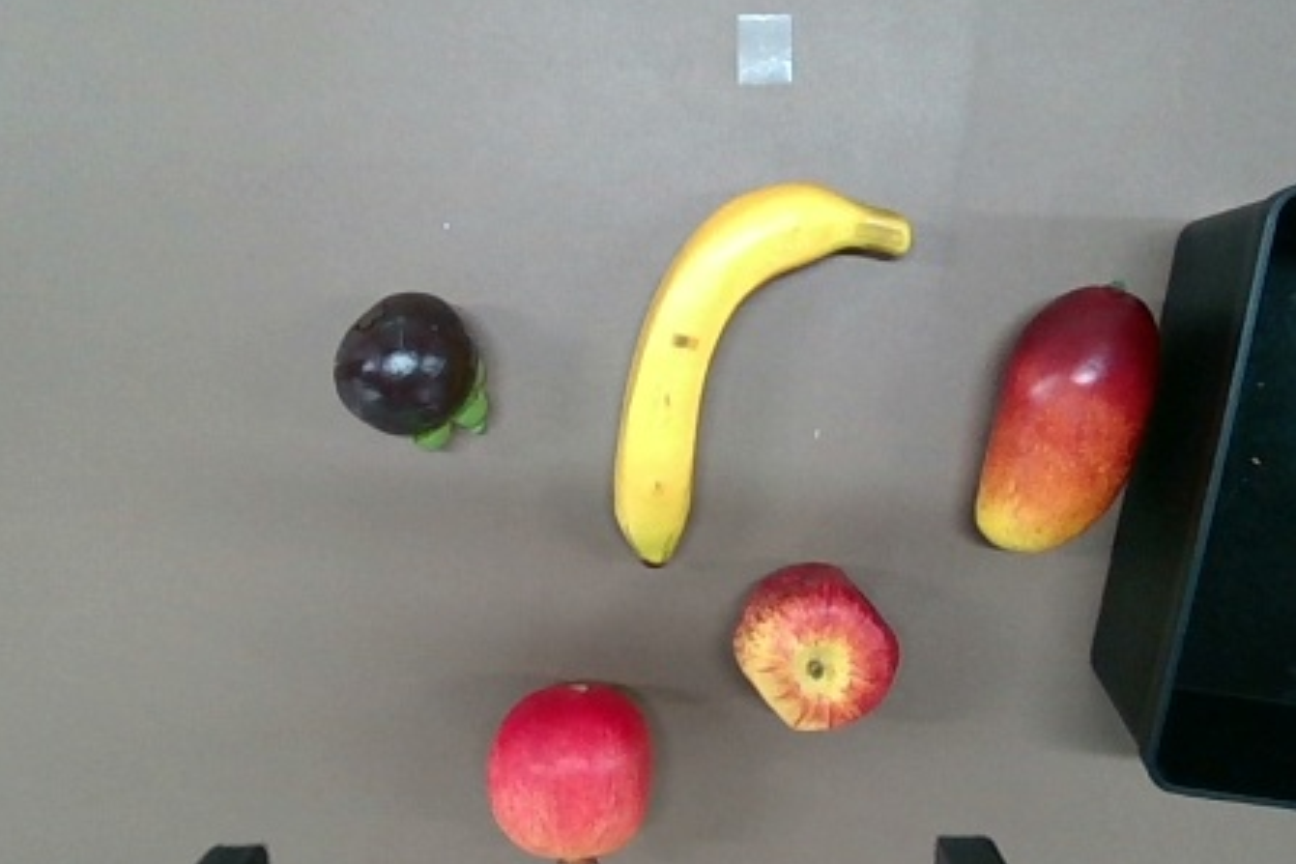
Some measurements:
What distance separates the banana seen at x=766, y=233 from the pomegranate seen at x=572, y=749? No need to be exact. around 235 mm
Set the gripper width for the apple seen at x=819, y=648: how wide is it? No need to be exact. around 74 mm
